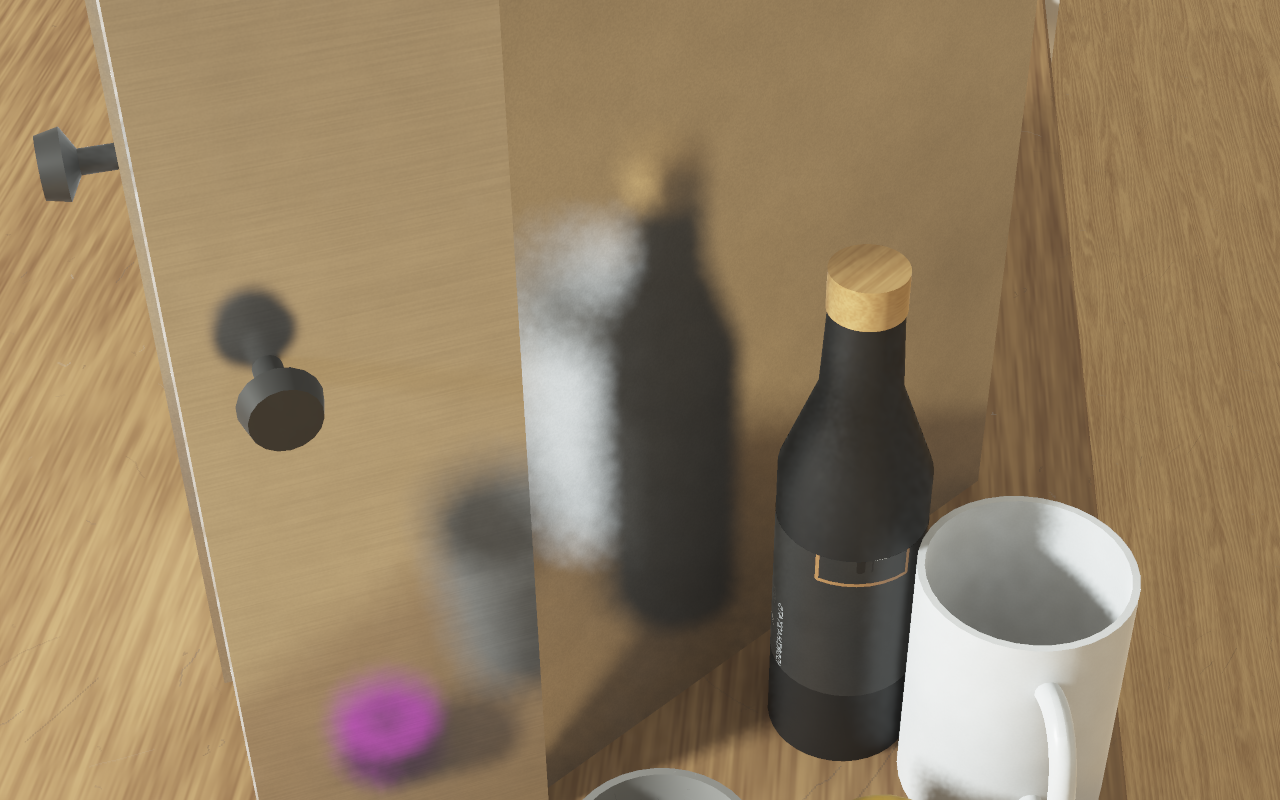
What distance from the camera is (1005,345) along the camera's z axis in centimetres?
107.5

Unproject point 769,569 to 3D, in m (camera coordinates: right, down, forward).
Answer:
(0.056, 0.073, 0.895)

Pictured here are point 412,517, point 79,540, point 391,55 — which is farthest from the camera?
point 79,540

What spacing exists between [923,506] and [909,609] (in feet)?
0.173

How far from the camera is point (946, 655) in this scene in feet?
2.549

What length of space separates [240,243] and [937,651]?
31.3 cm

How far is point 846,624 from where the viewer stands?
2.658 ft

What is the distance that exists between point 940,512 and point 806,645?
17.6cm

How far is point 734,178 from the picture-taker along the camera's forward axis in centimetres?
74.5

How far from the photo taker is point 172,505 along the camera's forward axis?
0.988 m

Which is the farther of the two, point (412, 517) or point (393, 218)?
point (412, 517)

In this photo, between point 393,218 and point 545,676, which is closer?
point 393,218

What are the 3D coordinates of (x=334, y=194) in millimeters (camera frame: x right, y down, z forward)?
(-93, -62, 629)

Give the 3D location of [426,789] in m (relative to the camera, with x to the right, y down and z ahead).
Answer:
(-0.083, 0.152, 0.810)

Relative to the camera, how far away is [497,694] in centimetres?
79.1

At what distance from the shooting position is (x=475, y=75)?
2.038 ft

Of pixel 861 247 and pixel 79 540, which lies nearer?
pixel 861 247

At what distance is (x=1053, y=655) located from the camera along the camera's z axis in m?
0.755

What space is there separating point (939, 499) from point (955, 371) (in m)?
0.077

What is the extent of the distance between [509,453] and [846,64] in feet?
0.626

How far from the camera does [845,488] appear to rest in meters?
0.770

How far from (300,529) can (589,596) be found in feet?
0.470

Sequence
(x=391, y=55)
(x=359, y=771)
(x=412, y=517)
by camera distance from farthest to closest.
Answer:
(x=359, y=771) > (x=412, y=517) > (x=391, y=55)
